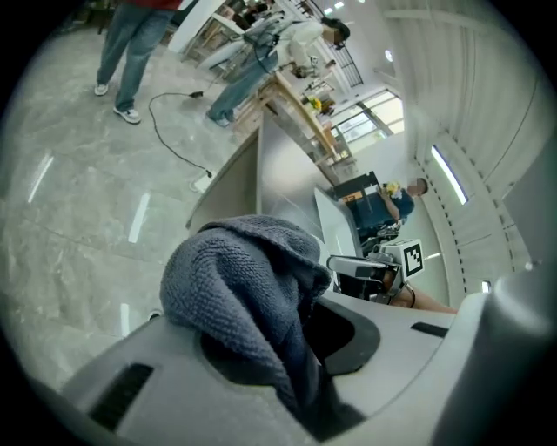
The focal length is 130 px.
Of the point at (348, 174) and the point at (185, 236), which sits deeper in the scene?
the point at (348, 174)
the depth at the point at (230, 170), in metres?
0.320 metres
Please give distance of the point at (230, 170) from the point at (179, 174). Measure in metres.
0.731 metres
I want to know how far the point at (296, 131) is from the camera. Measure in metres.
2.556 metres
